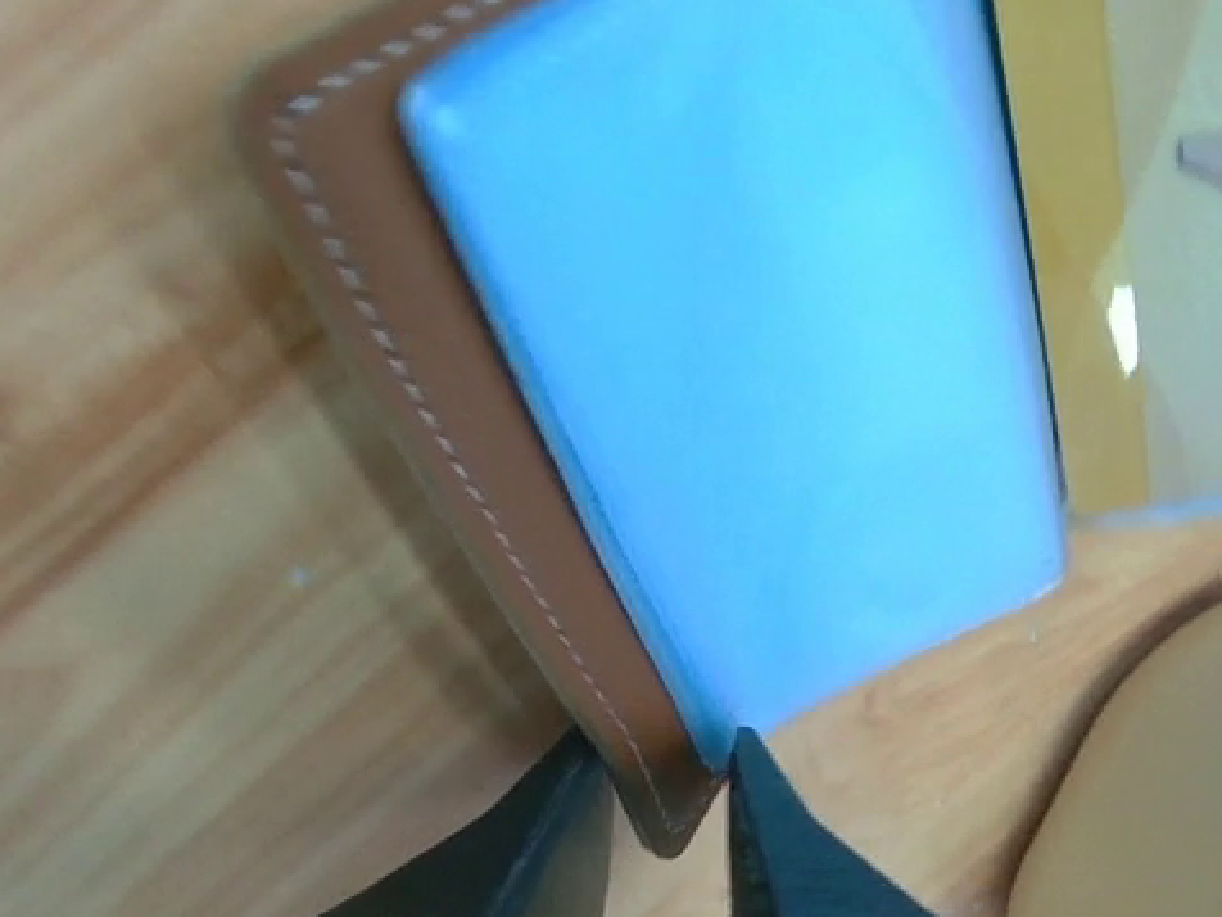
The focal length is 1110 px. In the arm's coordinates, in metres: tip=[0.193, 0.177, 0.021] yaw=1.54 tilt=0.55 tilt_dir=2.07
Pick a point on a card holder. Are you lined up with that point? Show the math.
Card holder: at (370, 250)
Going straight down, the gripper lands at: (659, 747)
Error right in the image ≈ -0.028 m
Error up in the image ≈ 0.072 m
Image right, in the arm's axes = (cos(yaw), sin(yaw)) = (cos(1.54), sin(1.54)) = (0.031, 1.000)
Image up, in the arm's axes = (-sin(yaw), cos(yaw)) = (-1.000, 0.031)
Move = error right × image right + error up × image up = -0.028 × (0.031, 1.000) + 0.072 × (-1.000, 0.031) = (-0.073, -0.026) m
Target = tip + move = (0.193, 0.177) + (-0.073, -0.026) = (0.120, 0.151) m
Length of the move = √((-0.073)² + (-0.026)²) = 0.077 m
Lined up (within 0.02 m)? 0.077 ≥ 0.02, so no
